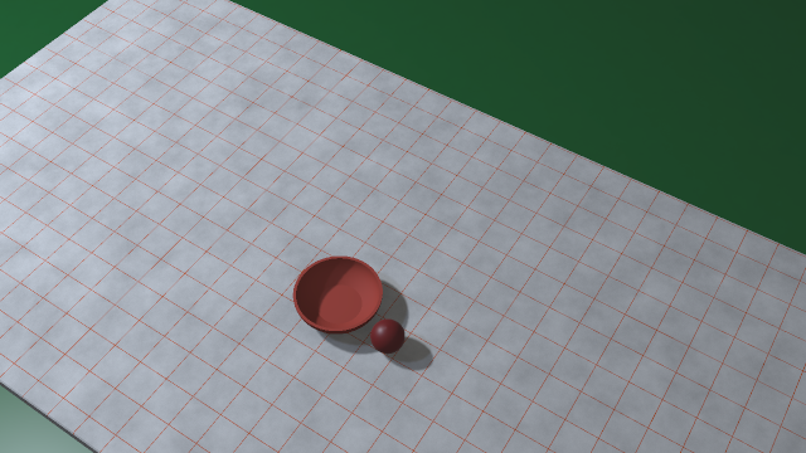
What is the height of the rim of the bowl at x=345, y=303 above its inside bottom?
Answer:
0.031 metres
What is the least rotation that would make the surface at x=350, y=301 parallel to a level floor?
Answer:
0 deg
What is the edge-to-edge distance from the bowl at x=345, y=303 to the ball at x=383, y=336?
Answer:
0.011 metres
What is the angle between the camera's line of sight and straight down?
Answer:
38 deg
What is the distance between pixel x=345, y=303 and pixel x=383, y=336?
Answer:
0.106 metres
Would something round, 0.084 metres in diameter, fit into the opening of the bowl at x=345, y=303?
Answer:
yes
